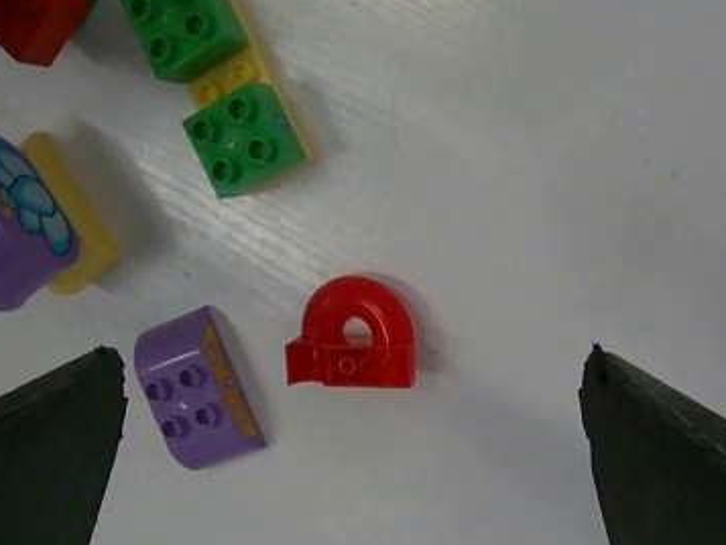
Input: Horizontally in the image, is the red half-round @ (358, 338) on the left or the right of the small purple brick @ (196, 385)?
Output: right
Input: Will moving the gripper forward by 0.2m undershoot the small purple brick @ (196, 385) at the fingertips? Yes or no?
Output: no
